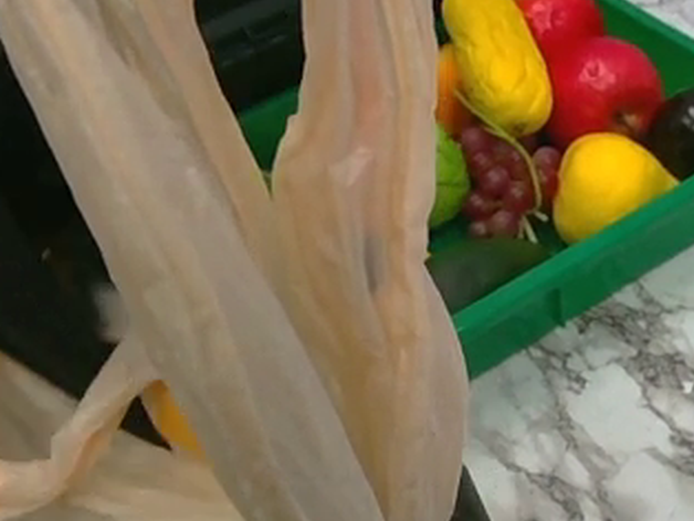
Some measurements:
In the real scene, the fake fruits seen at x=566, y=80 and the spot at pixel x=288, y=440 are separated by 47.9 cm, point to point.
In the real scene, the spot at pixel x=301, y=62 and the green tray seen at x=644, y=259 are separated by 24.8 cm, point to point.
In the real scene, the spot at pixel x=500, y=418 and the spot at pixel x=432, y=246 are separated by 12.8 cm, point to point.
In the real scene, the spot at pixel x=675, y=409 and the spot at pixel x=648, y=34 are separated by 26.4 cm, point to point.
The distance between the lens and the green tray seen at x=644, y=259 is 48.1 cm.
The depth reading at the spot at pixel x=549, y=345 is 47.5 cm.
